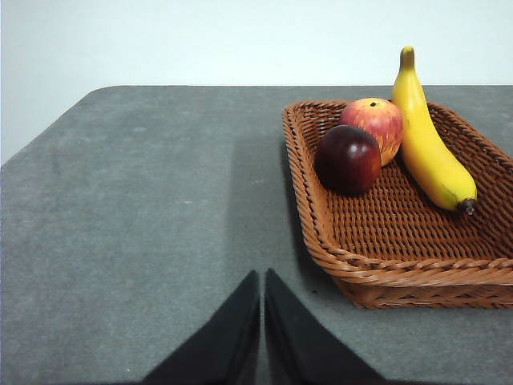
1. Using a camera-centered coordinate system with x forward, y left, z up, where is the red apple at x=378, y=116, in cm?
(36.9, -11.8, 7.7)
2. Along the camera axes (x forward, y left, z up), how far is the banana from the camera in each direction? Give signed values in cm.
(33.9, -16.0, 2.2)
